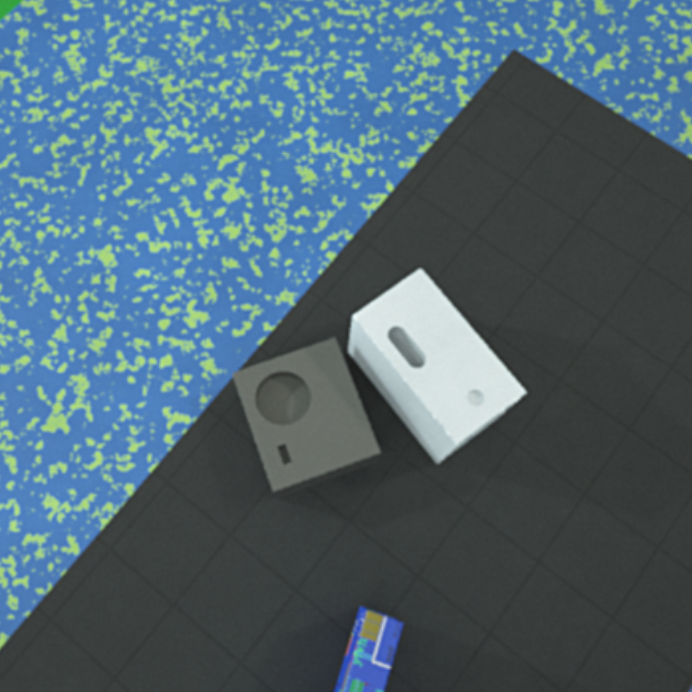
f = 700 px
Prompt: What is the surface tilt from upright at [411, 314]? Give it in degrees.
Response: approximately 90 degrees

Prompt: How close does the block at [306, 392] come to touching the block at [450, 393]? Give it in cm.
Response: approximately 0.9 cm

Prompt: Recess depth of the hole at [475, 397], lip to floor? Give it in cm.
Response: approximately 0.3 cm

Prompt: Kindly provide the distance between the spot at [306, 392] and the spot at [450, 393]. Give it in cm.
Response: approximately 8.6 cm

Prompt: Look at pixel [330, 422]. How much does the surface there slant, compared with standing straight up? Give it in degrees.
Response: approximately 90 degrees

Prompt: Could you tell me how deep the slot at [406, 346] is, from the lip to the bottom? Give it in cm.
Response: approximately 1.8 cm

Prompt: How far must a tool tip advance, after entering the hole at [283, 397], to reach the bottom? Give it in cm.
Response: approximately 1.0 cm

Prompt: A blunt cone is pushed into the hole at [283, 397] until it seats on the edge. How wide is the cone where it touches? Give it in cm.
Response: approximately 3.2 cm

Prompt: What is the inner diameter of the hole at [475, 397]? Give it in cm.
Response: approximately 0.9 cm

